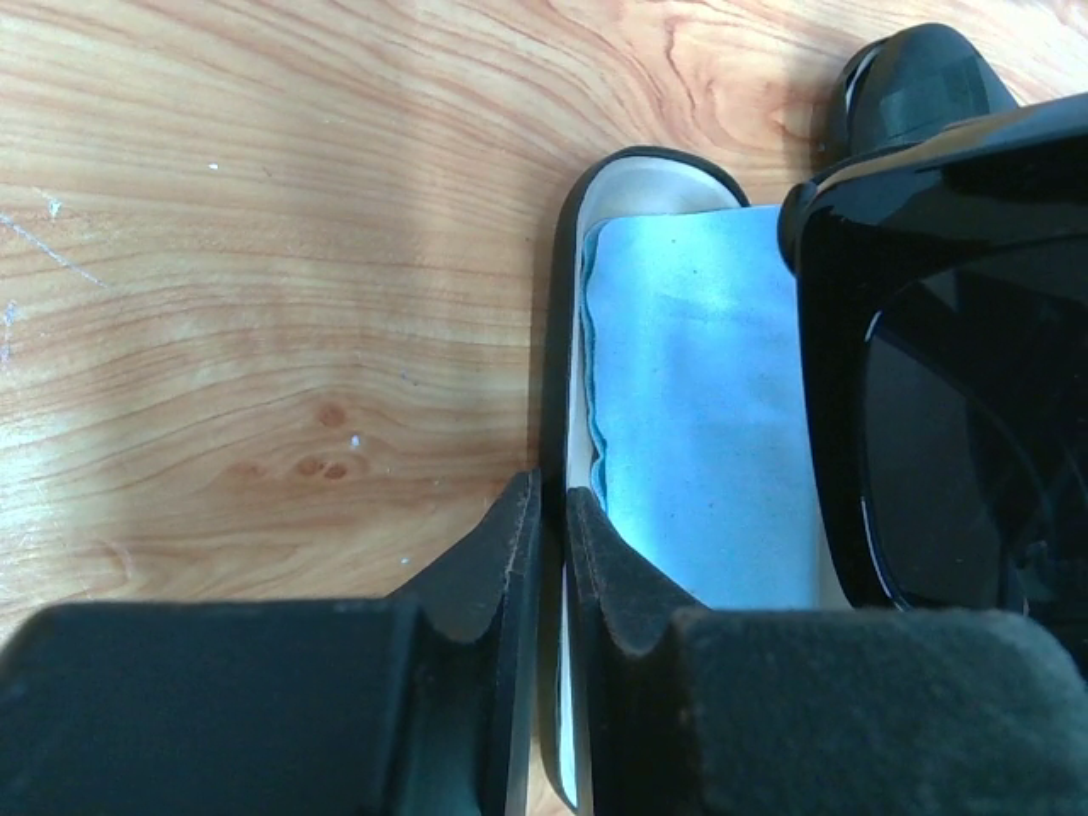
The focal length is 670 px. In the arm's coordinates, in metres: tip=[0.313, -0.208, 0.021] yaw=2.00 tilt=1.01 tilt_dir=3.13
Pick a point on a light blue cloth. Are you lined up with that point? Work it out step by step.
Light blue cloth: at (704, 483)
Spot straight below the gripper: (550, 496)
Error right in the image ≈ 0.047 m
Error up in the image ≈ 0.001 m
Image right, in the arm's axes = (cos(yaw), sin(yaw)) = (cos(2.00), sin(2.00)) = (-0.416, 0.909)
Image up, in the arm's axes = (-sin(yaw), cos(yaw)) = (-0.909, -0.416)
Move = error right × image right + error up × image up = 0.047 × (-0.416, 0.909) + 0.001 × (-0.909, -0.416) = (-0.020, 0.042) m
Target = tip + move = (0.313, -0.208) + (-0.020, 0.042) = (0.293, -0.166) m
Distance to move = √((-0.020)² + 0.042²) = 0.047 m
Lined up (within 0.02 m)? 0.047 ≥ 0.02, so no
